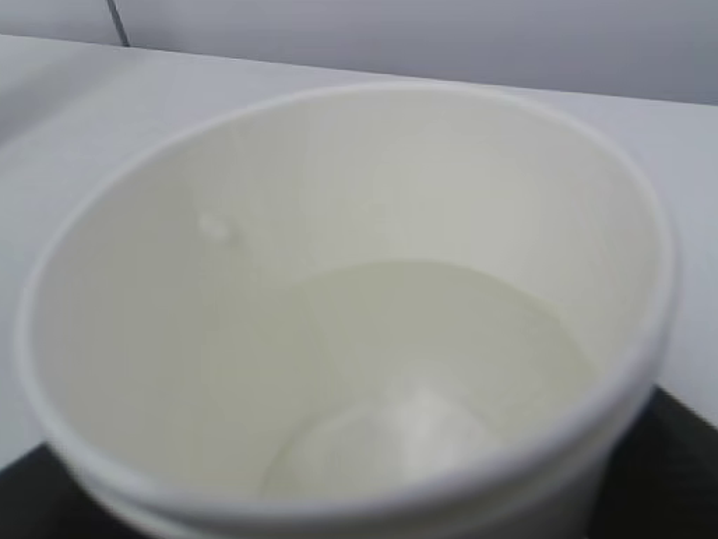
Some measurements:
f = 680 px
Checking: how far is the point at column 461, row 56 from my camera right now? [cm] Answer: 33.6
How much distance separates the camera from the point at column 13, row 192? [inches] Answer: 11.9
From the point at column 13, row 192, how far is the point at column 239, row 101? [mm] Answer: 108
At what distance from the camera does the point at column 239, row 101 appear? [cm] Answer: 33.5
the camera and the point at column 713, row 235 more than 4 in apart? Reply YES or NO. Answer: YES
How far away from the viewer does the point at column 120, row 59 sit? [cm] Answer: 41.0
